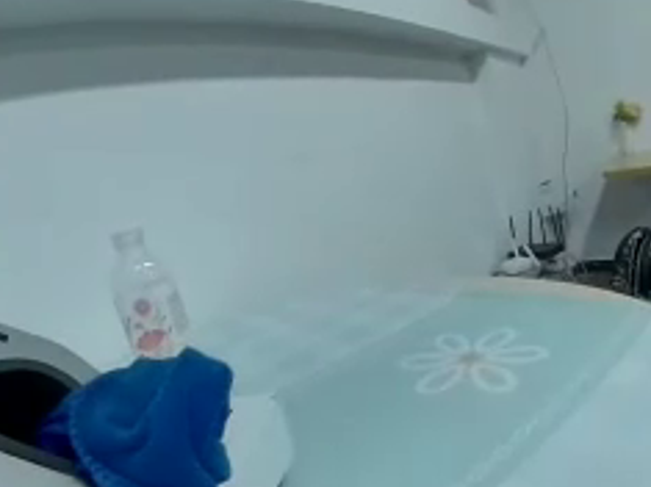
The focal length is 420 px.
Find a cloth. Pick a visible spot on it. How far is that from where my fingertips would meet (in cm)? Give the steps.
Where the fingertips would meet: pixel (247, 480), depth ~ 10.7 cm
Cloth: pixel (139, 433), depth ~ 12.9 cm
Forward = object depth - fingertip depth = 12.9 - 10.7 = 2.2 cm
Right of the fingertips ~ -3.7 cm
Down from the fingertips ~ -0.4 cm
Straight-line distance = sqrt(forward**2 + right**2 + down**2) = sqrt(2.2**2 + (-3.7)**2 + (-0.4)**2) = 4.3 cm
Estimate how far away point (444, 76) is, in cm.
174.7
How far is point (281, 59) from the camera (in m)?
1.15
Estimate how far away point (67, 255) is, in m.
0.79
